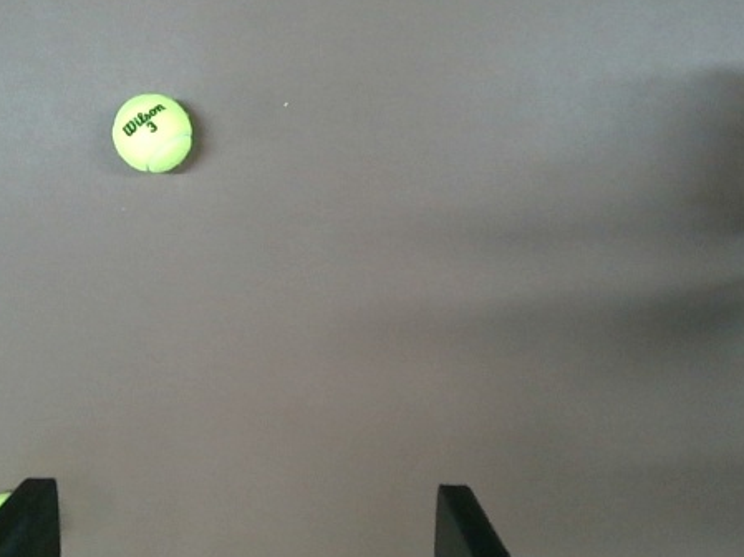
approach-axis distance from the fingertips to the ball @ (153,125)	15.6 inches
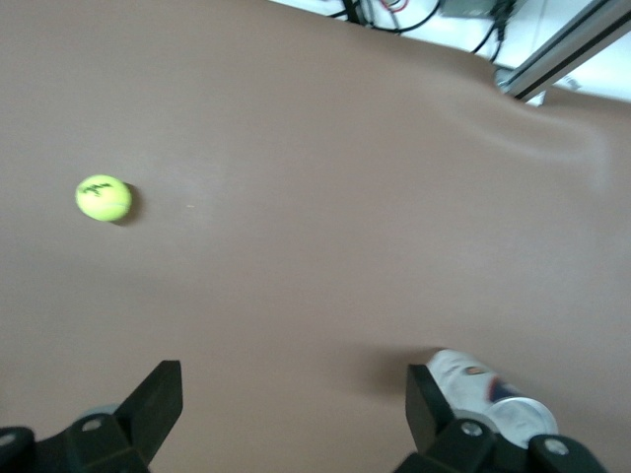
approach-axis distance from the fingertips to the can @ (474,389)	11.3 inches
